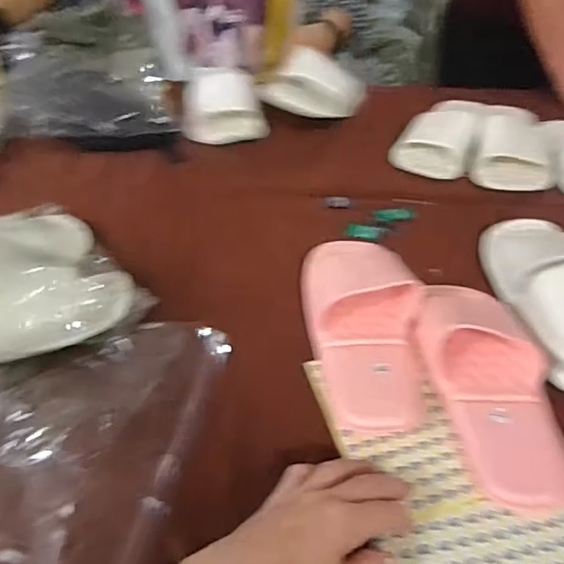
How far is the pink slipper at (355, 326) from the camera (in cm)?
49.5
